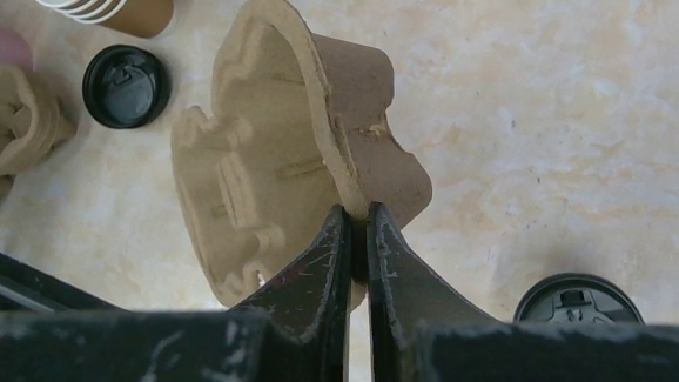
- Planning a pinch grasp on the black lid at [125, 82]: how wide is it? Reply in plain English.
- 3.9 in or so.
